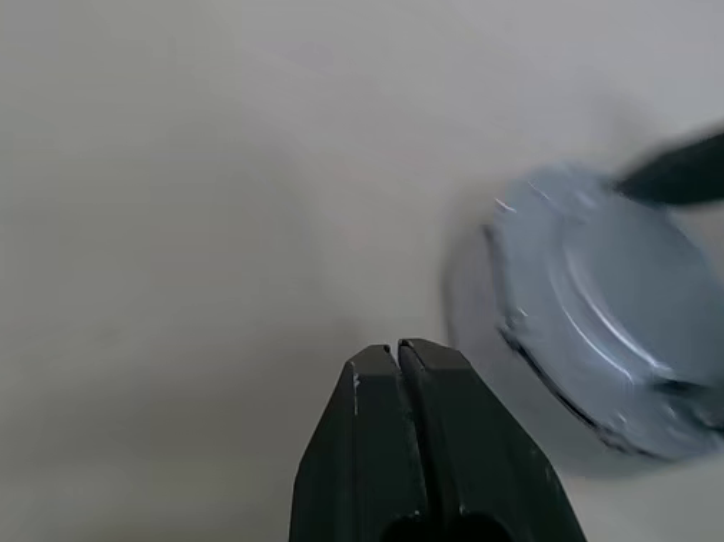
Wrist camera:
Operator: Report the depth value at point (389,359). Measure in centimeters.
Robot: Its depth is about 8.6 centimeters.
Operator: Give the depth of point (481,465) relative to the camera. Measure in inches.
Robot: About 2.5 inches.
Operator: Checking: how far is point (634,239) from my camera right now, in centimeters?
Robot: About 17.6 centimeters.
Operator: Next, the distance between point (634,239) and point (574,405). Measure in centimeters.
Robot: Straight line: 6.3 centimeters.
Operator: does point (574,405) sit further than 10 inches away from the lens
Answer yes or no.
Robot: No.
